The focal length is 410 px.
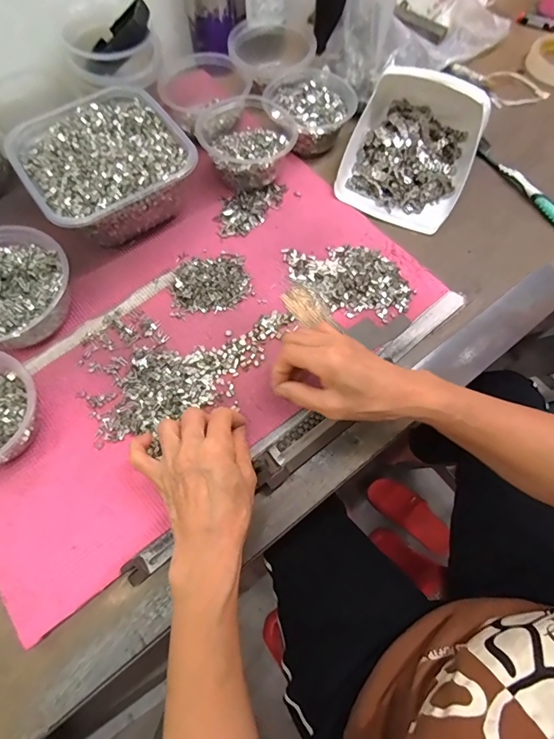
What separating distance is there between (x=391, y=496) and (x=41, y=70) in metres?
1.04

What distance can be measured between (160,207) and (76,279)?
12.7cm

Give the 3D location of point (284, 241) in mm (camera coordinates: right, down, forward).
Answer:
(9, -154, 487)

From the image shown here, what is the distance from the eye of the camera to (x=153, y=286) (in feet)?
1.52

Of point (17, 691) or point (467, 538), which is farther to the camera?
point (467, 538)

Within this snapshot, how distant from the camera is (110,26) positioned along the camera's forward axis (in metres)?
0.50

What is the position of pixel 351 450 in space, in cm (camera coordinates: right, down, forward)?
(7.4, 8.1, 40.4)

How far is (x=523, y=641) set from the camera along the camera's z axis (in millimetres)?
294

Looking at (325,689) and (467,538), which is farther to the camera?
(467,538)

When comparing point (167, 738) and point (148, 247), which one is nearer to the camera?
point (167, 738)

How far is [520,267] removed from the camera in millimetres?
490

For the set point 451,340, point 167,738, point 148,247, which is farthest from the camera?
point 148,247

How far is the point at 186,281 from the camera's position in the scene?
45.0 cm

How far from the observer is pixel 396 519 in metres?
1.00

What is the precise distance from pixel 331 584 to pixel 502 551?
22.4 centimetres

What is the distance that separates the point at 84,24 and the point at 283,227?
0.33m

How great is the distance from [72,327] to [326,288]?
0.28m

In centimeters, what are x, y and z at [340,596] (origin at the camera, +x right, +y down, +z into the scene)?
(8.4, 30.1, 53.8)

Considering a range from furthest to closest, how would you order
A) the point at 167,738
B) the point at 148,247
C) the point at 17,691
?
the point at 148,247 > the point at 17,691 > the point at 167,738

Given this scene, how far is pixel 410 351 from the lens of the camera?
0.44 meters

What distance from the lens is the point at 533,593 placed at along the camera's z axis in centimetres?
48.8

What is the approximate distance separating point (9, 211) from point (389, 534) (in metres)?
0.97

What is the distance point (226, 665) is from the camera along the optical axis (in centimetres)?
27.7
